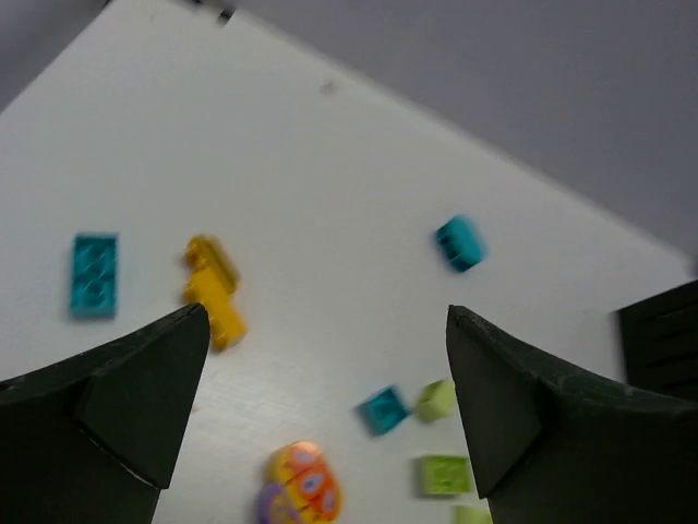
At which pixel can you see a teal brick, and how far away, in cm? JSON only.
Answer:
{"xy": [95, 274], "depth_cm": 33.7}

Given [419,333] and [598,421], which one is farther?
[419,333]

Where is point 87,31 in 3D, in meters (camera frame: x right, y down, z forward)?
(-0.277, -0.257, 0.464)

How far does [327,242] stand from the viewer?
18.35 inches

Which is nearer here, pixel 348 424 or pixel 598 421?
pixel 598 421

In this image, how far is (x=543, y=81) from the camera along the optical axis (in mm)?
566

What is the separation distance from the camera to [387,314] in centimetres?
45.7

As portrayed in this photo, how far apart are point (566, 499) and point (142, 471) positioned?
9.1 centimetres

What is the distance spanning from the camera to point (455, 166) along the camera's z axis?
621 millimetres

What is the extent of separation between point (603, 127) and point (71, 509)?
715 mm

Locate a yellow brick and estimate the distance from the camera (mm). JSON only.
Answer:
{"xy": [213, 292], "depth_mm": 360}

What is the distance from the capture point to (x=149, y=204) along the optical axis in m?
0.40

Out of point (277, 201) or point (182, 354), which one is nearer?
point (182, 354)

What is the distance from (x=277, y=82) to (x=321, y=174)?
0.14m

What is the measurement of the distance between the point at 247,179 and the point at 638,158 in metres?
0.57

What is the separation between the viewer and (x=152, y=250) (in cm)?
38.3

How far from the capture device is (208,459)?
0.33 meters

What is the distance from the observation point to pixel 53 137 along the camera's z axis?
1.287ft

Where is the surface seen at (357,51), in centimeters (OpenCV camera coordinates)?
(2.2, -29.4, 58.6)
